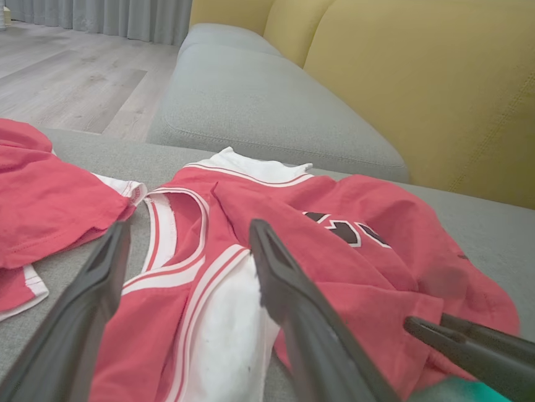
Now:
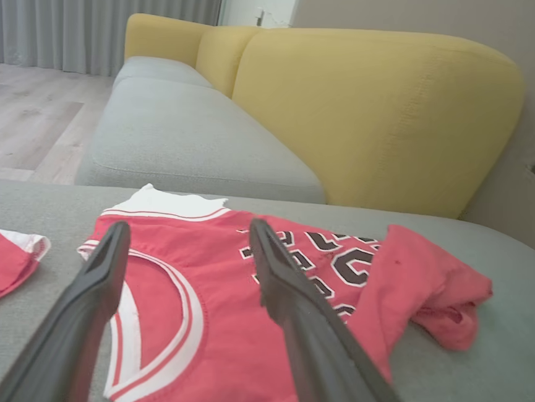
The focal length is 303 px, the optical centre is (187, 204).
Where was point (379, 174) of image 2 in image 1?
[478, 157]
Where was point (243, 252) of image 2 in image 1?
[337, 219]
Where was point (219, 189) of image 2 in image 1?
[294, 160]
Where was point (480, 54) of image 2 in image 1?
out of view
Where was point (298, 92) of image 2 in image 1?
[386, 62]
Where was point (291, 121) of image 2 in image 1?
[373, 95]
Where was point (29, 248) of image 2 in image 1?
[127, 193]
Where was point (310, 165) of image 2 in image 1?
[392, 144]
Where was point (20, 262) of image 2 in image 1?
[119, 206]
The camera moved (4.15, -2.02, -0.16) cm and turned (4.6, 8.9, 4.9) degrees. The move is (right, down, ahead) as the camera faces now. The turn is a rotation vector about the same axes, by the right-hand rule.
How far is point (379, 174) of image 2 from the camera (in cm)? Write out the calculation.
Same point in image 1: (478, 157)
Lens distortion: too large to triangulate
Estimated depth ~ 63.5 cm
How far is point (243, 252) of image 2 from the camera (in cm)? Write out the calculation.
Same point in image 1: (337, 219)
Lens distortion: small
With the camera's turn undone = (337, 219) rotated by (-4.6, -8.9, -4.9) degrees = (285, 232)
Disparity in x = 285 - 243 = 42 px
Pixels from centre = 285 - 187 = 98 px
Depth = (focal length * move right - pixels from centre * move ahead) / disparity = (303 * 4.15 - 98 * (-0.16)) / 42 = (1257.45 - (-15.68)) / 42 = 1273.13 / 42 = 30.3 cm
